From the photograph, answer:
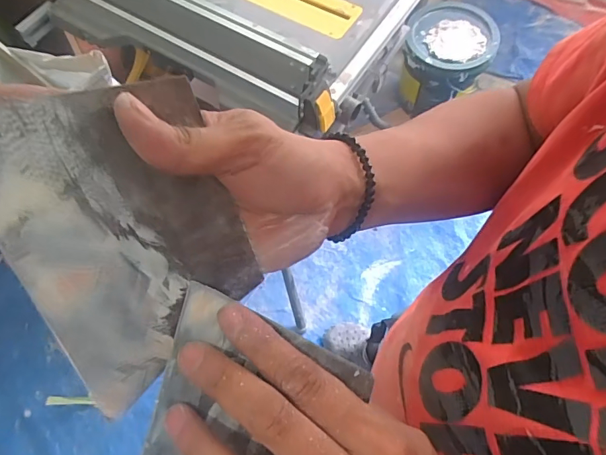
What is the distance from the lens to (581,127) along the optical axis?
27.4 centimetres

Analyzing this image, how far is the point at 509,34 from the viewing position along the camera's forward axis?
6.581ft

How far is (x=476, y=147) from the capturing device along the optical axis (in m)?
0.332

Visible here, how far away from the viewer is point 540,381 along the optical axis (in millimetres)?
243

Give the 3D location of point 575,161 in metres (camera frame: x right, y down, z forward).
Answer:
(0.156, -0.038, 0.269)

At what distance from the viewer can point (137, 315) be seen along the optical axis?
0.203 metres

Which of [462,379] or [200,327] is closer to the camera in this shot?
[200,327]

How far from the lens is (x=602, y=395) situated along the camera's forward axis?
0.212 m

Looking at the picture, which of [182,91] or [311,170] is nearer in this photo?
[182,91]

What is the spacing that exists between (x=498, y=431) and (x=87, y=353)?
0.219 meters

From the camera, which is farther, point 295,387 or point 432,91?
point 432,91

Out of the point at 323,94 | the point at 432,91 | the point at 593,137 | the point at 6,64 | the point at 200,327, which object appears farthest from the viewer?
the point at 432,91

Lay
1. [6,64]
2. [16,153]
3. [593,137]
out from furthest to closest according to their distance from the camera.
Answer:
1. [6,64]
2. [593,137]
3. [16,153]

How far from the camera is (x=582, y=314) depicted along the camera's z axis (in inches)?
8.80

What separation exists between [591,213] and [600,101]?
74 mm

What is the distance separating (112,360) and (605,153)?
266mm

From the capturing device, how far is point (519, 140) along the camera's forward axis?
0.352 m

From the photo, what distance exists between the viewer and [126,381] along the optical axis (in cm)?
20.3

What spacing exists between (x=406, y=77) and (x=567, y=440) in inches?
61.58

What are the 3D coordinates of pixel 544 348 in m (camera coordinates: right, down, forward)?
(0.126, 0.063, 0.246)

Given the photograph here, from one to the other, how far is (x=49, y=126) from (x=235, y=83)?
1.922 feet

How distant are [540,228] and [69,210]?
9.66 inches

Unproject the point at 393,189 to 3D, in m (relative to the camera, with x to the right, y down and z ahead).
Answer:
(0.057, -0.024, 0.288)
